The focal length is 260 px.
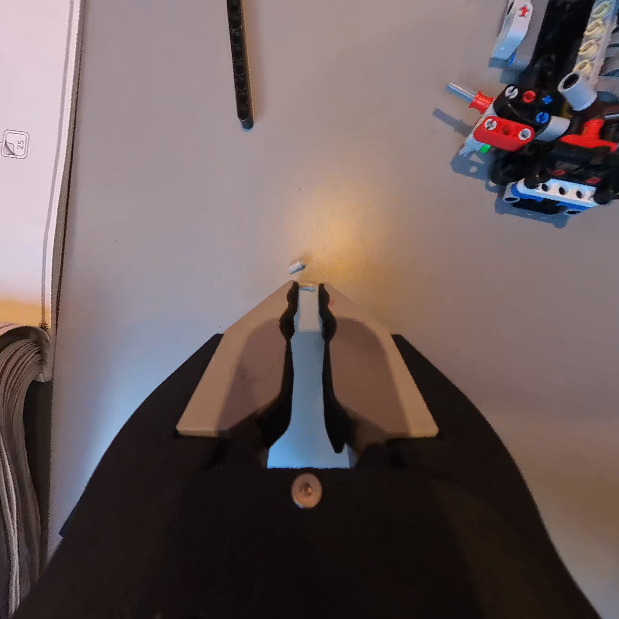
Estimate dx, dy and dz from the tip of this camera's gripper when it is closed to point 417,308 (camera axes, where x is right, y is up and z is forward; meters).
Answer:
(0.063, -0.014, 0.000)

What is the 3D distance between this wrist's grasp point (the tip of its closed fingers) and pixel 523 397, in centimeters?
14.1

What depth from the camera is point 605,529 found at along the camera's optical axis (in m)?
0.152

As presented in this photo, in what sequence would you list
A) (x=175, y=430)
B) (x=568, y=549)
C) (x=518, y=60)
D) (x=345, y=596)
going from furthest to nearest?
(x=568, y=549) > (x=518, y=60) > (x=175, y=430) > (x=345, y=596)

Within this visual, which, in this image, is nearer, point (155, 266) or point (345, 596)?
point (345, 596)

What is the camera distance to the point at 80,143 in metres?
0.159

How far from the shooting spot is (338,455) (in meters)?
0.160

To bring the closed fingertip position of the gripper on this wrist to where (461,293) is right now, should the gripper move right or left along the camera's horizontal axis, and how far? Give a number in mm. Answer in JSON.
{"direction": "right", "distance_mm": 88}

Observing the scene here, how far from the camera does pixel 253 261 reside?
157 mm

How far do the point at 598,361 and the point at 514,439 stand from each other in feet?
0.210

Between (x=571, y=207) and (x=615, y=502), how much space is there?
0.559 feet

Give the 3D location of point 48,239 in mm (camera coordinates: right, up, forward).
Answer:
(-159, 42, 158)

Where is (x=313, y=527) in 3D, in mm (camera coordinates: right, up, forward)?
(1, -38, 45)

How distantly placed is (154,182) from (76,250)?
0.066 meters

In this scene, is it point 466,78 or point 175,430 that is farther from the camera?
point 466,78

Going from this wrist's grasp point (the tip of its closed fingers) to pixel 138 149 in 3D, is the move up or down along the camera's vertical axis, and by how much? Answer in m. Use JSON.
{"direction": "up", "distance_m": 0.082}

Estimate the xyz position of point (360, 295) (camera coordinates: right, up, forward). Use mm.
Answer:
(30, 8, 154)

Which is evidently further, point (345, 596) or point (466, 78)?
point (466, 78)

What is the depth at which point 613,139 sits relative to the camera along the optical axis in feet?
0.381

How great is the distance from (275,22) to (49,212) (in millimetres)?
174

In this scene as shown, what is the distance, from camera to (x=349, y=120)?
149 mm

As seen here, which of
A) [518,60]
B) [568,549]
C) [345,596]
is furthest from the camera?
[568,549]

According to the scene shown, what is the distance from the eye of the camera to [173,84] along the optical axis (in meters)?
0.154

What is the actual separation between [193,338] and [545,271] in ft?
0.689

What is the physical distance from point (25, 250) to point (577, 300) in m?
0.327

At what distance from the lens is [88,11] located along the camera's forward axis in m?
0.154

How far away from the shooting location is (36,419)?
6.65 inches
